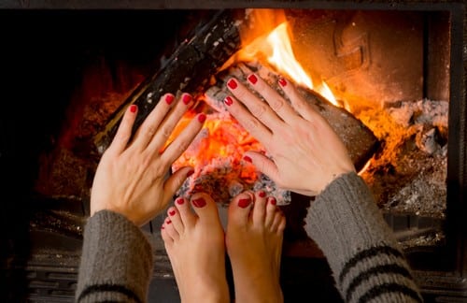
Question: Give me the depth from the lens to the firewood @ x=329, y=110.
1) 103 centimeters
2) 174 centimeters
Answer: 2

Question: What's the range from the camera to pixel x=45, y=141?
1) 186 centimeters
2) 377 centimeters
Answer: 1

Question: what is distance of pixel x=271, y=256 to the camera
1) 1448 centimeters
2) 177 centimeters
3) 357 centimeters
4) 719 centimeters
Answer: 2

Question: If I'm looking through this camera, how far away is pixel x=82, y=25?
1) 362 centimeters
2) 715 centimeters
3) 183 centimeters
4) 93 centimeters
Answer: 3

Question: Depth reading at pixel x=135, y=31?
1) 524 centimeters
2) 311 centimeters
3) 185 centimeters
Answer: 3

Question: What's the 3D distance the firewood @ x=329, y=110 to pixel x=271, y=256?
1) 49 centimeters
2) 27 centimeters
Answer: 2

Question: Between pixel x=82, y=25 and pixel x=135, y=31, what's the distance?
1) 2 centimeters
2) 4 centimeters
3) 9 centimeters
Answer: 3

